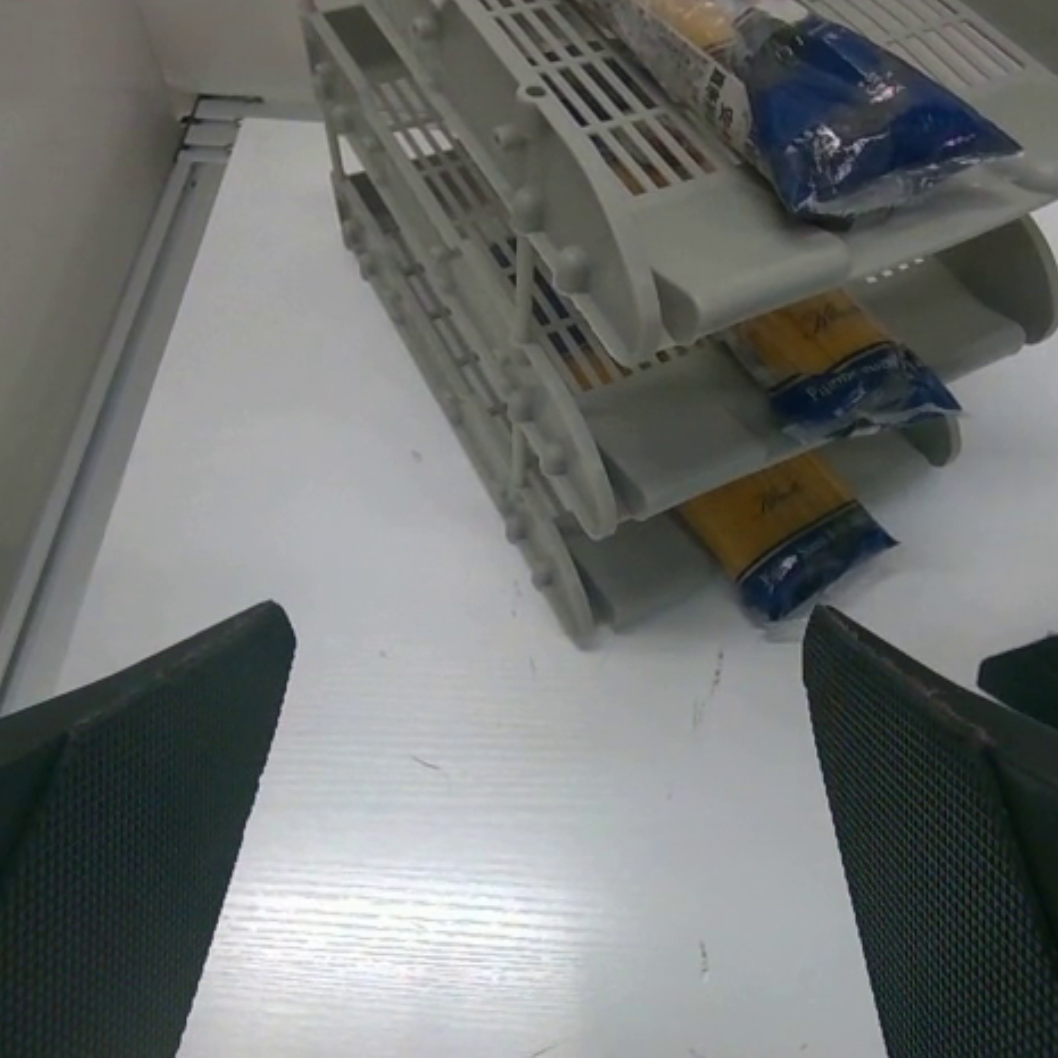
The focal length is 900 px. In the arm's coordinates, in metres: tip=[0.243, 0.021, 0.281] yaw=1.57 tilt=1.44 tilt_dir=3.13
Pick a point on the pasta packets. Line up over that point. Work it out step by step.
Pasta packets: at (852, 110)
Where the gripper would land: (517, 897)
Gap right in the image ≈ 0.089 m
Gap up in the image ≈ 0.184 m
Image right, in the arm's axes = (cos(yaw), sin(yaw)) = (cos(1.57), sin(1.57)) = (0.001, 1.000)
Image up, in the arm's axes = (-sin(yaw), cos(yaw)) = (-1.000, 0.001)
Move = gap right · image right + gap up · image up = 0.089 · (0.001, 1.000) + 0.184 · (-1.000, 0.001) = (-0.184, 0.089) m
New position = tip + move = (0.243, 0.021) + (-0.184, 0.089) = (0.059, 0.110) m
Length of the move = √((-0.184)² + 0.089²) = 0.204 m
Lined up to begin with (within 0.02 m)? 0.204 ≥ 0.02, so no
